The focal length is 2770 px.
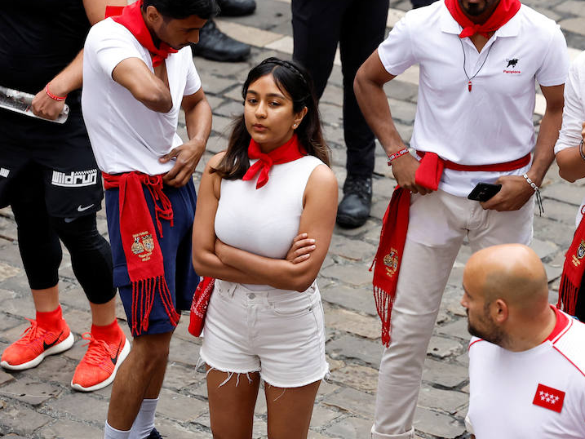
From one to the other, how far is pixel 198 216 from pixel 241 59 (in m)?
8.70

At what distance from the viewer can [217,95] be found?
1726 centimetres

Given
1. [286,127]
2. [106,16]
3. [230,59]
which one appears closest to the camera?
[286,127]

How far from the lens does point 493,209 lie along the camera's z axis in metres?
10.6

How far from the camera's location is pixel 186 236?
10873 mm

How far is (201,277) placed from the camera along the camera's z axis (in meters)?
9.95

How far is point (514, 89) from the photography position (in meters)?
10.3

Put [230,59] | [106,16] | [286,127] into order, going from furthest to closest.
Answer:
[230,59] > [106,16] > [286,127]

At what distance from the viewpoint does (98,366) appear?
41.0ft

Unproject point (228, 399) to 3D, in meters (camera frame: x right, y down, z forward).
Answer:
(-0.22, 0.61, 9.47)

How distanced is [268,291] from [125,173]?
1424mm

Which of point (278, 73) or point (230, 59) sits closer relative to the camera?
point (278, 73)

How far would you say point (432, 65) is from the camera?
34.3ft

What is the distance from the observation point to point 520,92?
10.4 metres

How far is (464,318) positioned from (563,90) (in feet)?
10.4

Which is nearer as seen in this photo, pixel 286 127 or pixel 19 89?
pixel 286 127

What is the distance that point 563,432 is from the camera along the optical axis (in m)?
7.51

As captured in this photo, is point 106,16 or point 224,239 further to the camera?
point 106,16

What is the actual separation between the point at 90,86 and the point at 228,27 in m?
8.60

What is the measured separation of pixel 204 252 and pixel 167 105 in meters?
1.12

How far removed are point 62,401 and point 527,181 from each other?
9.08 ft

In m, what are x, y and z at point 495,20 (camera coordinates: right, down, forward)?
(0.75, -0.74, 10.27)

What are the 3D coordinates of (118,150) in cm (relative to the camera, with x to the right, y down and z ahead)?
(-66, -26, 1052)
